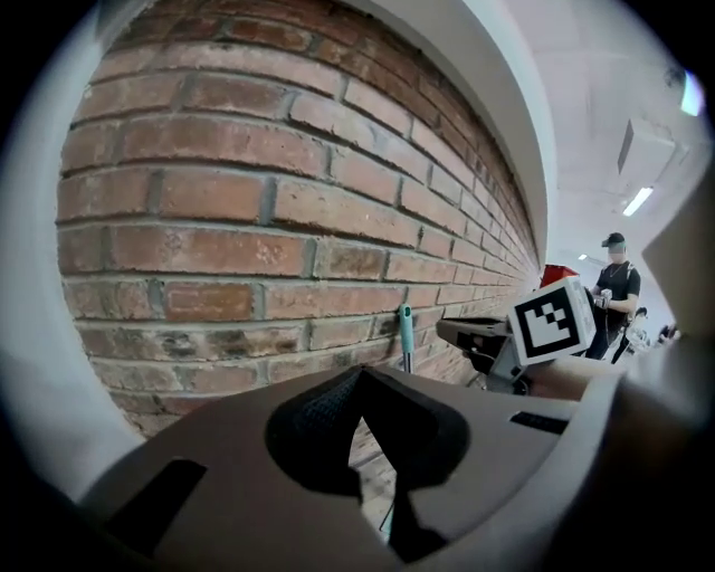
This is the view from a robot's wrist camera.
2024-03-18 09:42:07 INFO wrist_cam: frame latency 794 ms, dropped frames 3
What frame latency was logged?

The logged frame latency was 794 ms.

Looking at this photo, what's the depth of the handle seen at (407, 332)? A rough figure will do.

31 centimeters.

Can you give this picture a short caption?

A wide-angle gripper view of a brick wall, with people in the background of a bright room.

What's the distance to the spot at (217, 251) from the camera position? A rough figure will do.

14 centimeters.

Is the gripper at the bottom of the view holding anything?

No, it doesn't appear to be holding anything.

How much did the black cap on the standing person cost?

The photo can't tell us what the cap cost.

